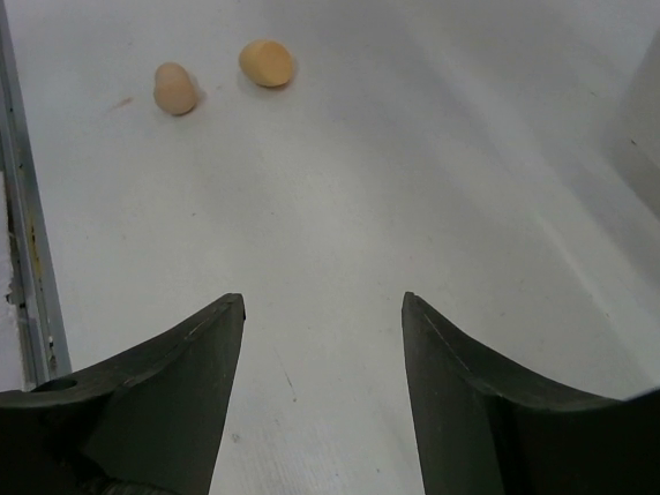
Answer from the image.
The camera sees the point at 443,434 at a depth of 8.9 centimeters.
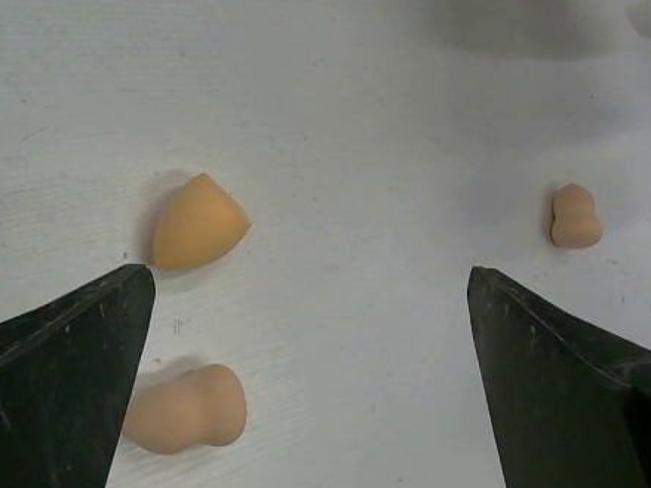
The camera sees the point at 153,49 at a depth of 31.3 centimeters.
